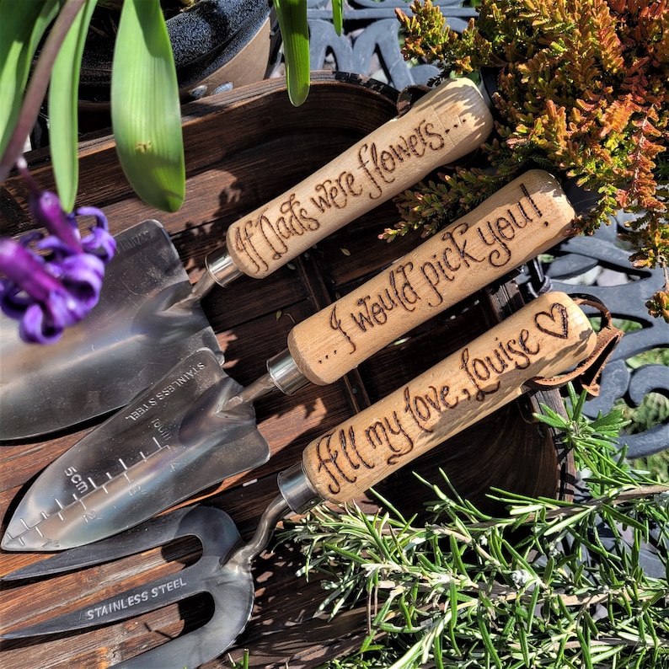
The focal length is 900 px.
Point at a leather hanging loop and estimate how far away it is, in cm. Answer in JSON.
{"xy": [594, 360], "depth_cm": 42.4}
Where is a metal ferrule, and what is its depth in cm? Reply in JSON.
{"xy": [297, 489], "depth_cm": 43.3}
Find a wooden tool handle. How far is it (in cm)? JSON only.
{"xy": [449, 396], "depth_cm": 41.7}
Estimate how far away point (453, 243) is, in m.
0.417
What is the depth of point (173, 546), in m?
0.473
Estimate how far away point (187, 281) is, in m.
0.486
